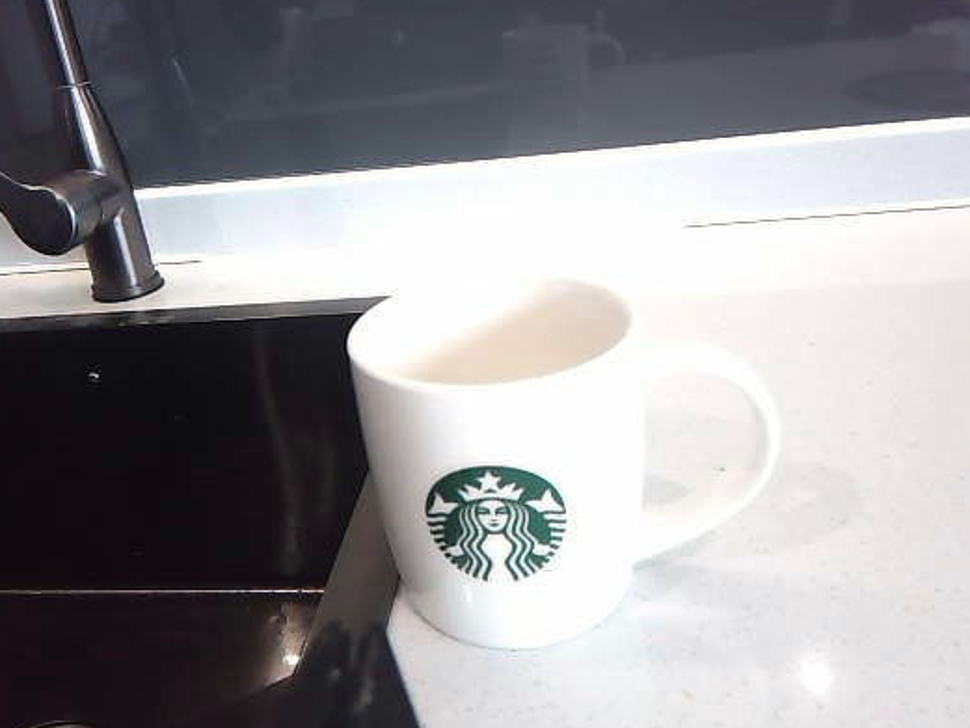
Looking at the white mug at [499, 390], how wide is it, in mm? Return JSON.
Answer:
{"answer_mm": 120}
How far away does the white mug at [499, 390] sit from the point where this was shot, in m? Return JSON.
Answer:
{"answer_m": 0.212}
